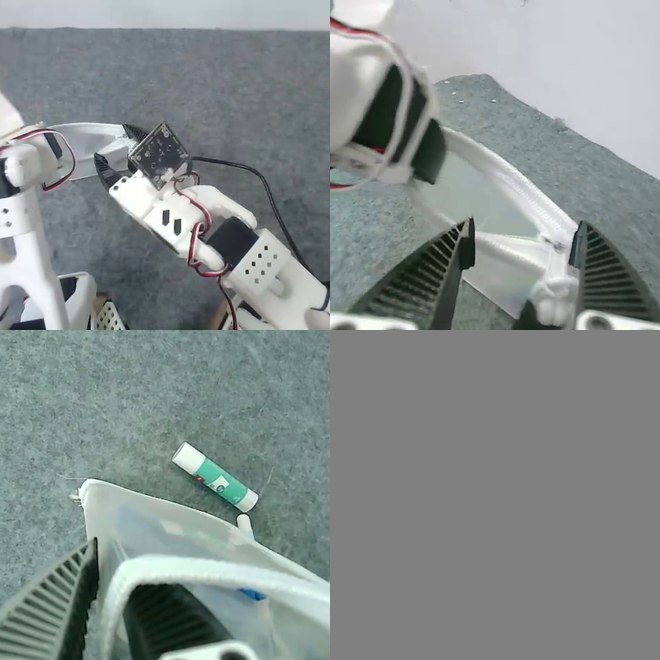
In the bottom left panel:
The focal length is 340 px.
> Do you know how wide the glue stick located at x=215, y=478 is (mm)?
18 mm
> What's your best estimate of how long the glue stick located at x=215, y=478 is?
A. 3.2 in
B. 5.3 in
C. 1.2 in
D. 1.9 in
A
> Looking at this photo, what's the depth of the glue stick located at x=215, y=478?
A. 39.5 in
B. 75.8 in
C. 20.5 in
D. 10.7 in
D
